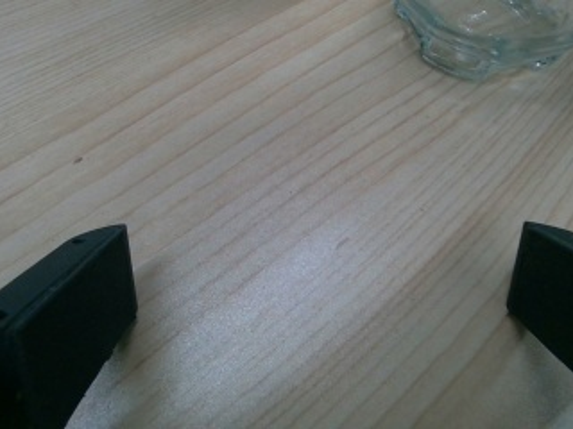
Length of the straight line joining the point at (418,404) and the point at (316,158)? Measure in cm.
I get 7.0 centimetres.

How far is the point at (45,149) from the point at (199,233)? Measure in cm.
Best guess: 5.7 centimetres.

How far off is the point at (418,404) from whoever took this picture? Measure in cm.
Maybe 8.8 centimetres.

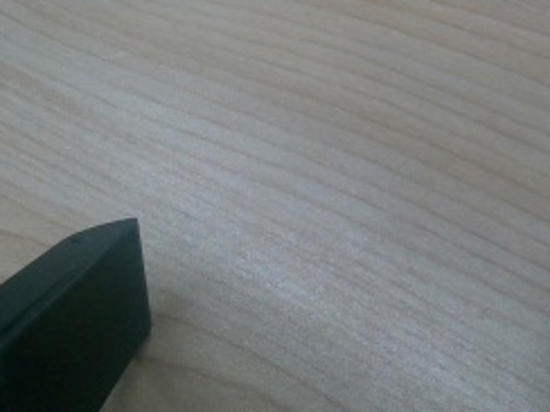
Length of the straight line joining the point at (118,239) and the point at (535,127)? Measure in cm.
I get 9.4 centimetres.

How far is the point at (278,10) from the point at (158,253)? Measure in cm.
Best guess: 7.4 centimetres.

How far off is the point at (440,75) from whoever took this picture? Measure in cm.
Maybe 11.9 centimetres.

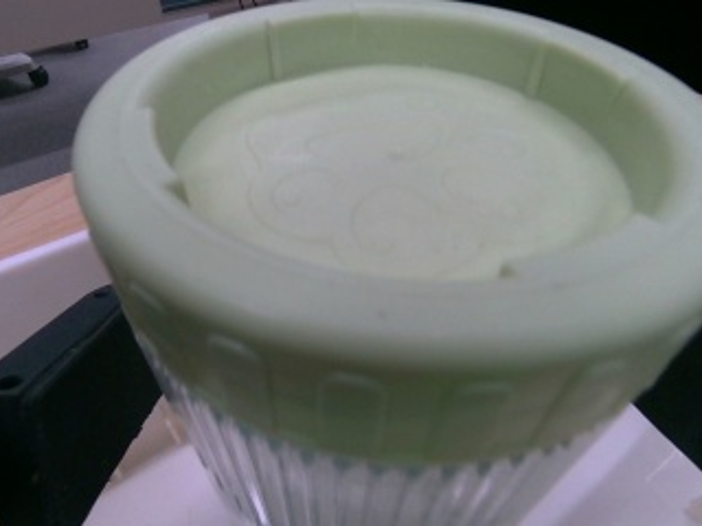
Length of the straight line joining the point at (582,204) and the point at (641,198)? Measure in cm.
I get 0.7 centimetres.

How far is the point at (172,452) from the point at (595,143)? Measure in cm.
Best guess: 15.8 centimetres.

How far off is the point at (584,176) from whoever took this picture? Measure in cm.
Maybe 6.6 centimetres.

